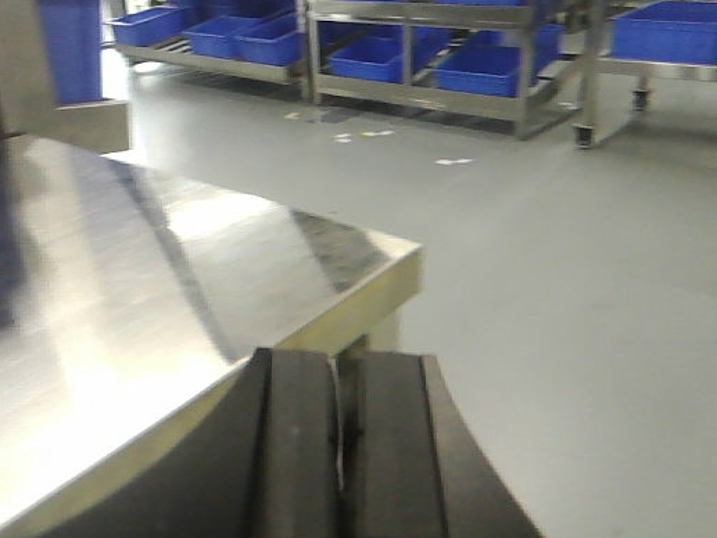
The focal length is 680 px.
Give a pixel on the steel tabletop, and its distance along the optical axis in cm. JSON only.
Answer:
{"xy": [106, 294], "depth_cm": 43.8}

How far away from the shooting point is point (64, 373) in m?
0.36

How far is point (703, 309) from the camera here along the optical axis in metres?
1.74

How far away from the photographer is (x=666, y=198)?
2331 mm

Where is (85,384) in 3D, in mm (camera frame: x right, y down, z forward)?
(-143, 61, 353)

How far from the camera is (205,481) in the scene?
0.271 ft

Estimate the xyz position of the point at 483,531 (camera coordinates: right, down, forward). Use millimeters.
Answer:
(14, 29, 78)

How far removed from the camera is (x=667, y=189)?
94.57 inches

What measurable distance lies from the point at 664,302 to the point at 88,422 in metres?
1.70

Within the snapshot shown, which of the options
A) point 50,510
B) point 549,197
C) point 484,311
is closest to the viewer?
point 50,510

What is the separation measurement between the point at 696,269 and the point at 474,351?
29.04 inches

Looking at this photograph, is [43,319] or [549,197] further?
[549,197]

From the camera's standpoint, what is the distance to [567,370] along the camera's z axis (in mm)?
1545

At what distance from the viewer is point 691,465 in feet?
4.26

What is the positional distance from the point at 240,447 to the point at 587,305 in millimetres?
1788

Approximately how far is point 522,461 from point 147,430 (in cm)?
110.8

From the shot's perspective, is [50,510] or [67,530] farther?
[50,510]

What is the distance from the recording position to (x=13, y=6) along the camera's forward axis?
0.76 meters
